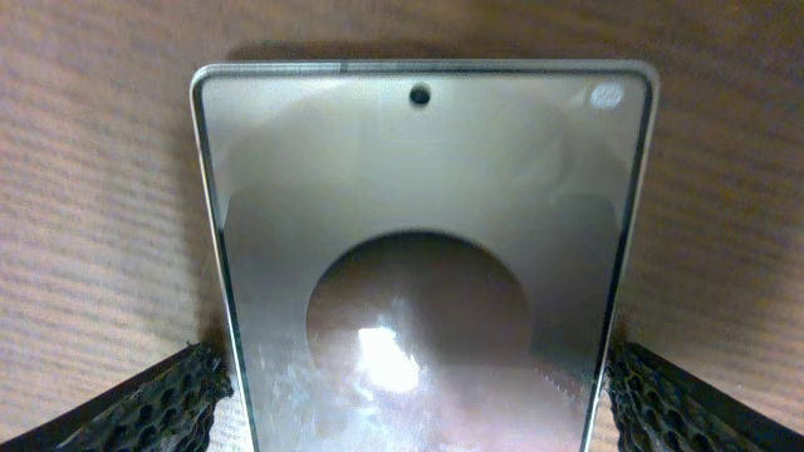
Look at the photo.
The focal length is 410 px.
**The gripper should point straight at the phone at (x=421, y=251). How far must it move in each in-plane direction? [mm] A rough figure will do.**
Right by 4 millimetres, up by 30 millimetres.

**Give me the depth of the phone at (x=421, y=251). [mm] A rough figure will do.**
Roughly 84 millimetres.

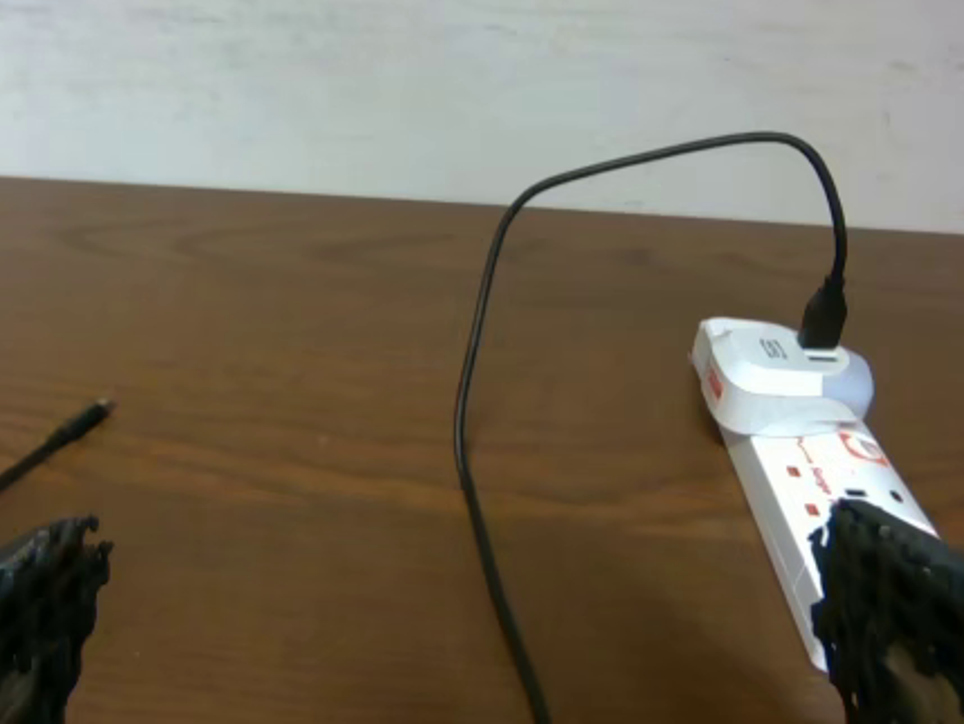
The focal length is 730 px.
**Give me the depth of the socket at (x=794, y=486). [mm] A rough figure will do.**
Roughly 309 millimetres.

